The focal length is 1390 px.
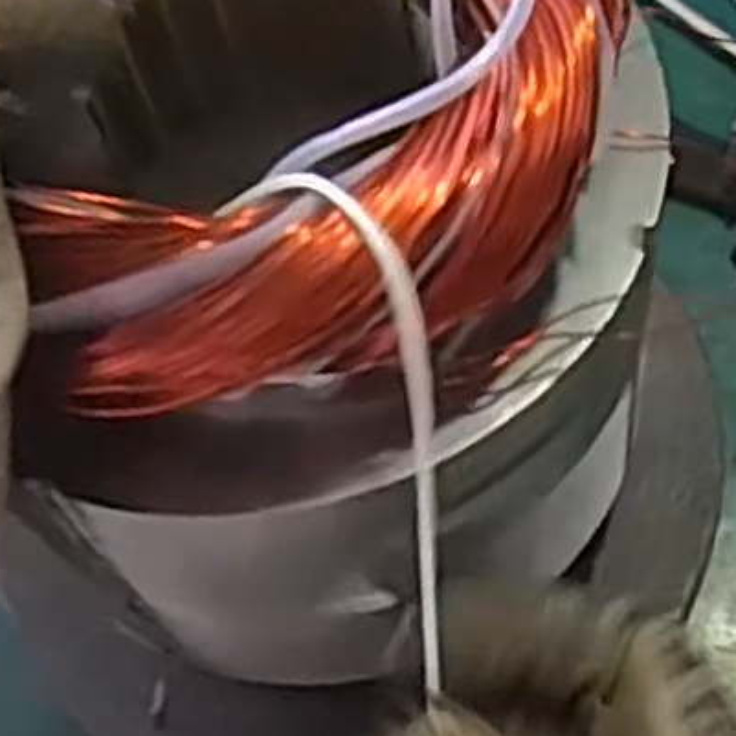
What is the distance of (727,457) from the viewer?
376 millimetres

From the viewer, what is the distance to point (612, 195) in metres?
0.25

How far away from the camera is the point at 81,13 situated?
0.20 meters

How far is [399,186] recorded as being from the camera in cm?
20.7

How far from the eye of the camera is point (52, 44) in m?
0.20

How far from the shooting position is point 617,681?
237mm

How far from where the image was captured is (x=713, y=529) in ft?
1.20

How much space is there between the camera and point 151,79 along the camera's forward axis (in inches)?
12.04
